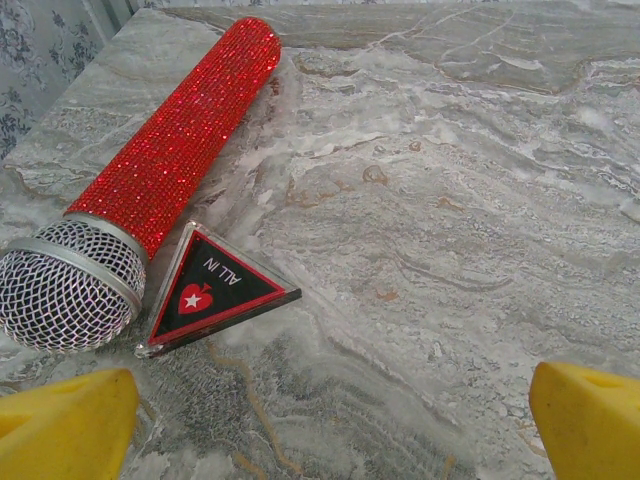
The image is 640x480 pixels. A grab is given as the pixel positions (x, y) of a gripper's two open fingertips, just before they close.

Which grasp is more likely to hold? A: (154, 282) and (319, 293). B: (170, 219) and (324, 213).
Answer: A

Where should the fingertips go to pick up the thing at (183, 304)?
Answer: [[147, 289], [322, 287]]

